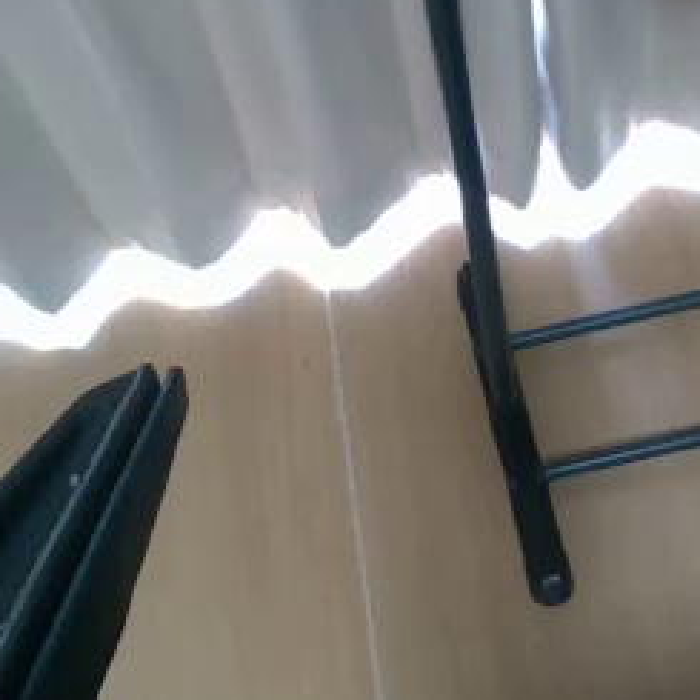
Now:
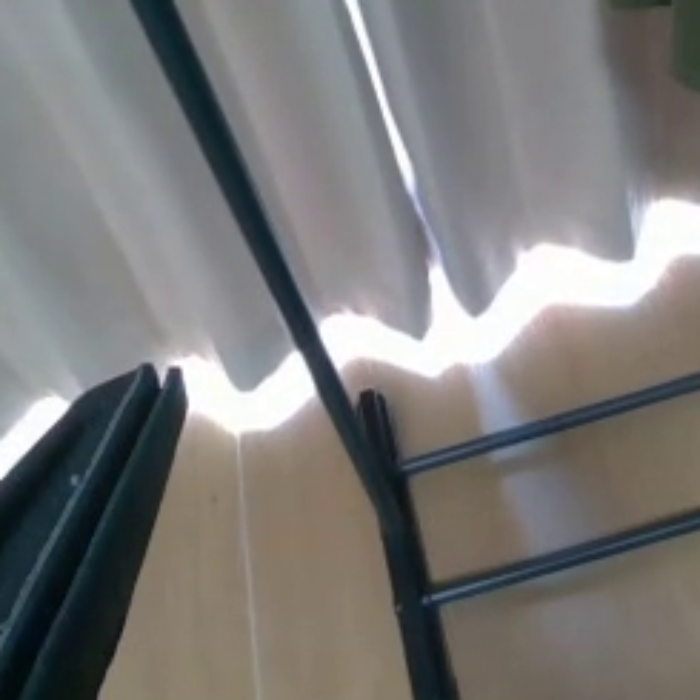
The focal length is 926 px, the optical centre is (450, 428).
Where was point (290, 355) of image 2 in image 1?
[387, 211]
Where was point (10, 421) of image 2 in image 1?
[89, 270]
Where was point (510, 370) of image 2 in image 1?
[614, 244]
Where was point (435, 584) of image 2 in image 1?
[545, 460]
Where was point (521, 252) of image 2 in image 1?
[634, 126]
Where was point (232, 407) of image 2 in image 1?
[323, 263]
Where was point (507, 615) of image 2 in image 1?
[620, 496]
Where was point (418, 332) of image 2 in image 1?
[521, 201]
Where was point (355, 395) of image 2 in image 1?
[457, 264]
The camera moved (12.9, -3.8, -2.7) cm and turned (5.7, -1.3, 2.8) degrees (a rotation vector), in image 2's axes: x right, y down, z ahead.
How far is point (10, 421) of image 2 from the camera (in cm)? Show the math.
Same point in image 1: (89, 270)
Lens distortion: small
Without the rotation = (89, 270) rotated by (-5.7, 1.3, -2.8) degrees = (112, 381)
Shift in x = 112 - 10 = 102 px
Pixels from centre = 112 - 450 = -338 px
Depth = (focal length * move right - pixels from centre * move ahead) / shift = (926 * 12.9 - (-338) * (-2.7)) / 102 = (11945.4 - 912.6) / 102 = 11032.8 / 102 = 108.2 cm
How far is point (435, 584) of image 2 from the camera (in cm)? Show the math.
Same point in image 1: (545, 460)
Lens distortion: small
Without the rotation = (545, 460) rotated by (-5.7, 1.3, -2.8) degrees = (571, 548)
Shift in x = 571 - 435 = 136 px
Pixels from centre = 571 - 450 = 121 px
Depth = (focal length * move right - pixels from centre * move ahead) / shift = (926 * 12.9 - 121 * (-2.7)) / 136 = (11945.4 - (-326.7)) / 136 = 12272.1 / 136 = 90.2 cm
